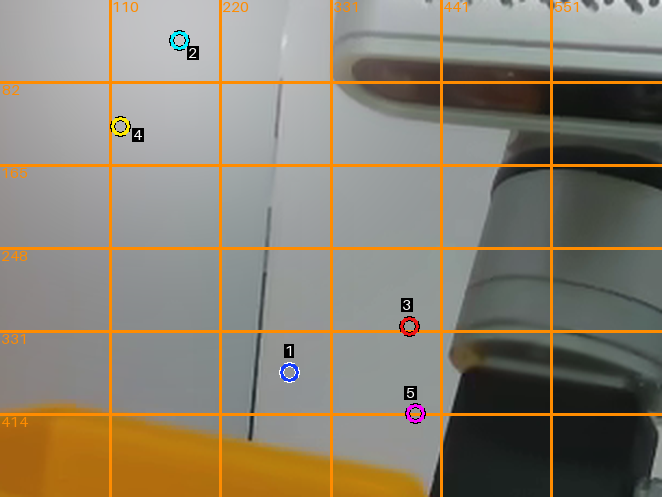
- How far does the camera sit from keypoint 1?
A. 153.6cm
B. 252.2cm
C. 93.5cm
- C.
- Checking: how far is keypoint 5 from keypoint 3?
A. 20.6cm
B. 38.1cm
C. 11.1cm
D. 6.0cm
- D.
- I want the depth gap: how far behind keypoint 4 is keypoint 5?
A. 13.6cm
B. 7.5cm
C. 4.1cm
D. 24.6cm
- A.
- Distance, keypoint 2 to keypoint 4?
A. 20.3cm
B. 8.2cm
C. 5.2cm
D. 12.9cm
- B.
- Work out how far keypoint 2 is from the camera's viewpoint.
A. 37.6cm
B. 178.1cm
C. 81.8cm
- C.
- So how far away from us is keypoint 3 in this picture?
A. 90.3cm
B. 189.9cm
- A.
